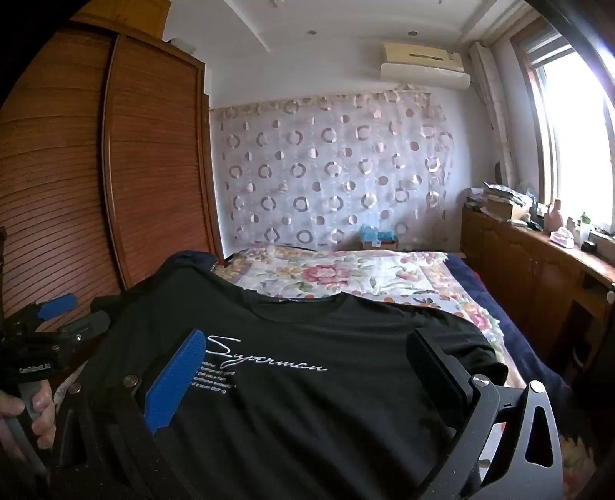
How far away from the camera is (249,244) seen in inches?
92.99

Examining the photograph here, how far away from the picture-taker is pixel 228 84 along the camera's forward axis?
182.7 centimetres

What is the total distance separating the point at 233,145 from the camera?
204.2cm

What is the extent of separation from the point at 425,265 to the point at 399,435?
1223 mm

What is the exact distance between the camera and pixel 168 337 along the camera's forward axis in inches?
12.84

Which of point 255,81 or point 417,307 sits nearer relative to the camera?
point 417,307

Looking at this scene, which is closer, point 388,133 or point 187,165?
point 187,165

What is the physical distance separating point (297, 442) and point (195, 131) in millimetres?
1462

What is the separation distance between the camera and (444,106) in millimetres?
1564

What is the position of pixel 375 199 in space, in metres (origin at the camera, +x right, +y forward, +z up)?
(0.618, 2.022, 0.566)

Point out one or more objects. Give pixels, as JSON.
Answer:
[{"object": "cluttered wooden cabinet", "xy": [531, 269]}]

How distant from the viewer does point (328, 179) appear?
202.4 cm

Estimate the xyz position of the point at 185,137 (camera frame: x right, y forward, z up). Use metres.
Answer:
(-0.657, 1.045, 0.676)

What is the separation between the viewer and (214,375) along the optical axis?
0.285 meters

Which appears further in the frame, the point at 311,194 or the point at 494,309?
the point at 311,194

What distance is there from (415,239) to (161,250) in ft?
6.520

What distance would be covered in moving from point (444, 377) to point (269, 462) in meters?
0.194

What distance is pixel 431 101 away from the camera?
157.1 cm
